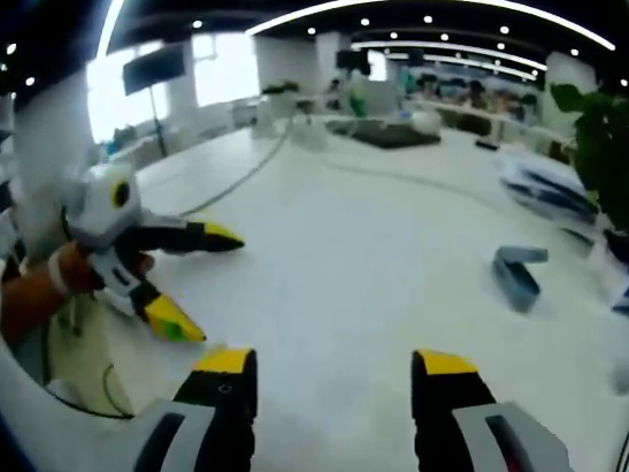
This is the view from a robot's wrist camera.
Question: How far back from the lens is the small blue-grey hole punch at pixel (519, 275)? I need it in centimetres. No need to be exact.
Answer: approx. 16 centimetres

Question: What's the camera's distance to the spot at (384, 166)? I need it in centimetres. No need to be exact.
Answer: approx. 46 centimetres

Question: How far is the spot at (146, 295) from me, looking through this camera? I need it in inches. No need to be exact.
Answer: approx. 6 inches

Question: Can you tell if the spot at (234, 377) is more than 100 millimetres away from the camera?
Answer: no

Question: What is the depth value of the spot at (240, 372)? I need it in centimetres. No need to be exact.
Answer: approx. 8 centimetres

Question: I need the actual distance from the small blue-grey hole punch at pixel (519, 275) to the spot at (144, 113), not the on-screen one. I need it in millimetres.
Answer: approx. 4184 millimetres

